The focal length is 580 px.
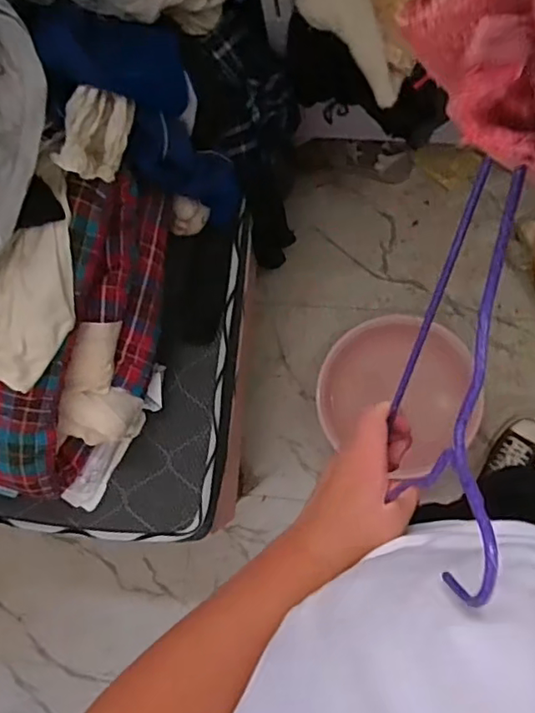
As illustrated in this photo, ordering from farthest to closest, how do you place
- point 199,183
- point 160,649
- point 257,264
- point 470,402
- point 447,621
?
point 257,264 → point 199,183 → point 160,649 → point 470,402 → point 447,621

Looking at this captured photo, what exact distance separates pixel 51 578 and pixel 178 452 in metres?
0.68

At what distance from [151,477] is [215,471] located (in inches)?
4.65

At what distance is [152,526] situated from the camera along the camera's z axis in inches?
41.24

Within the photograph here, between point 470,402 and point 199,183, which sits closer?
point 470,402

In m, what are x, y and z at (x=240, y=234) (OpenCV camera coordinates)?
(-0.050, -0.230, 1.099)

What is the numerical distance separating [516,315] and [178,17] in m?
0.95

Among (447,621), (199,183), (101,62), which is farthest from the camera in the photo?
(199,183)

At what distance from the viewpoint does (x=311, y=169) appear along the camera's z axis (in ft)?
4.40

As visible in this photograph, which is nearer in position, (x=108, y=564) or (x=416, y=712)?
(x=416, y=712)

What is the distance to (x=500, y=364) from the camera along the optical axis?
1.37 metres

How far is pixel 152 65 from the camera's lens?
2.664ft

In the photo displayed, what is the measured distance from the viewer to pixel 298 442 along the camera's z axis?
1.44 meters

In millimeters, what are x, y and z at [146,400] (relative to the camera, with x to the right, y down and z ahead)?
(-213, 78, 1017)

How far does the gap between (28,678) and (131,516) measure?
730 mm

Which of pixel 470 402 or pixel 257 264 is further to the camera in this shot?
pixel 257 264

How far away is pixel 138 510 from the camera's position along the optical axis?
105.5 centimetres

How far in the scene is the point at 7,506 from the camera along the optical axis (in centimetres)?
106.4

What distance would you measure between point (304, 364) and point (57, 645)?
3.111 ft

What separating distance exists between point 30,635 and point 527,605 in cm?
149.9

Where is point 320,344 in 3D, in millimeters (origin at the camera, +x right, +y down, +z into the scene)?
(132, -30, 1451)

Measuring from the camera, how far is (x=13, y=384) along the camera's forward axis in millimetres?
831

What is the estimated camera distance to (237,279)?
1089 millimetres
